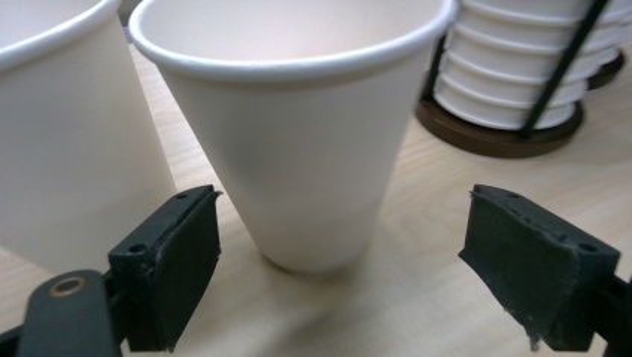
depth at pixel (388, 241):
15.9 cm.
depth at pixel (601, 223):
16.0 cm.
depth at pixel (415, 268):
14.9 cm.
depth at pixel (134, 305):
6.5 cm.
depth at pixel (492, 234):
8.6 cm.
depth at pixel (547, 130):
19.4 cm.
